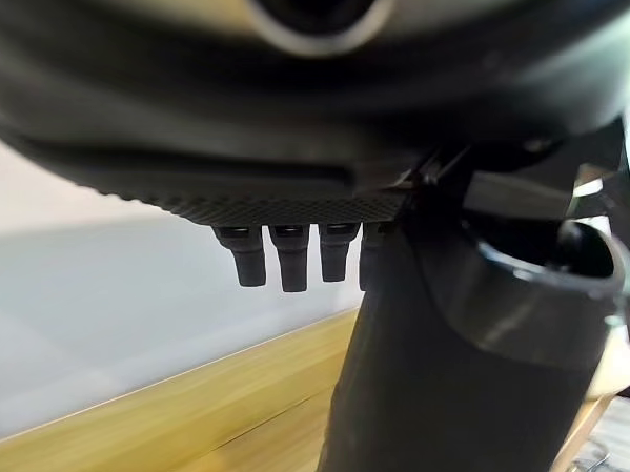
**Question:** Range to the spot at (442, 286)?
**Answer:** 2.3in.

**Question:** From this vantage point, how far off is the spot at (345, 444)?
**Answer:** 3.1in.

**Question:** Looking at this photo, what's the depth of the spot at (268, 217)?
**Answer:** 3.4in.

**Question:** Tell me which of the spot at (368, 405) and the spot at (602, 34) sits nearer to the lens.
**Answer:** The spot at (602, 34).

